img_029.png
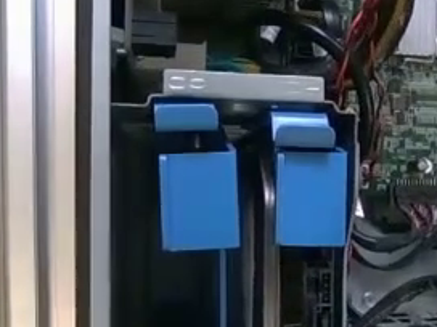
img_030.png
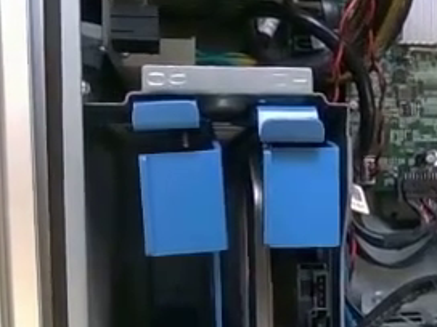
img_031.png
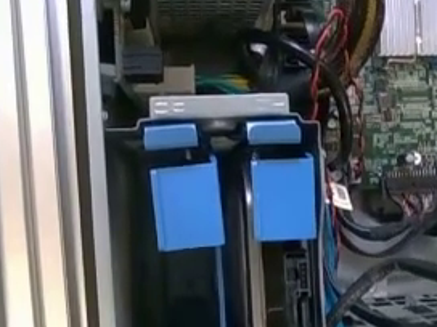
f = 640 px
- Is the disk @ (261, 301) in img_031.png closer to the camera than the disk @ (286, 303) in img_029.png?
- No
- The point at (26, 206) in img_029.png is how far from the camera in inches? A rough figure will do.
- Around 12 inches
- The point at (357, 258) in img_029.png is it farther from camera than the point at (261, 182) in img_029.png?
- Yes
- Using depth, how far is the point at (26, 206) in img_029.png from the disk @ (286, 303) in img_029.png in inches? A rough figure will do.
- Around 7 inches
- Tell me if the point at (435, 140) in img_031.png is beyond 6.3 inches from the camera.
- Yes
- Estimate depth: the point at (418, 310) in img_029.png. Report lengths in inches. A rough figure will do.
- Around 12 inches
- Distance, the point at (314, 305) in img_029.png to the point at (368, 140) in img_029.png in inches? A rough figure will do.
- Around 6 inches
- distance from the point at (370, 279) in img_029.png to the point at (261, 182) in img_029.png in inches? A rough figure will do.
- Around 7 inches
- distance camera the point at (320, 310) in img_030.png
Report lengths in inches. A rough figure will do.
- Around 7 inches
